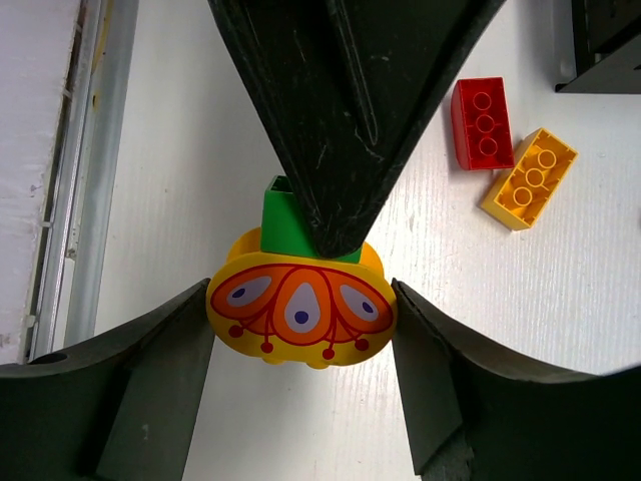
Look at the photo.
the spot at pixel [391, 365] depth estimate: 0.270m
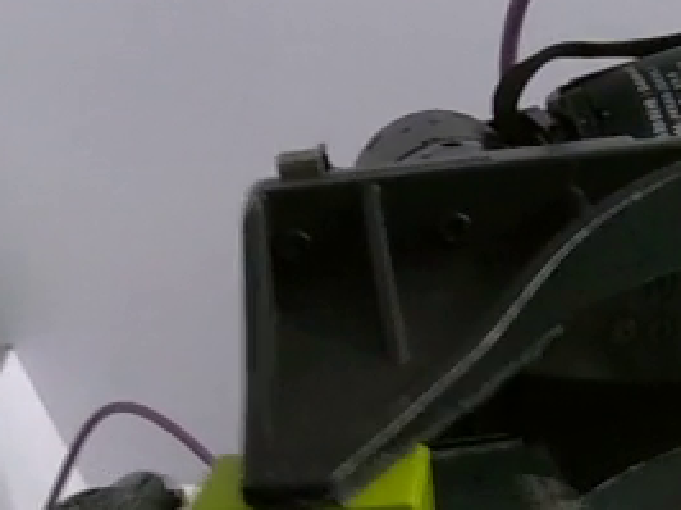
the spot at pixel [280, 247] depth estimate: 0.190m
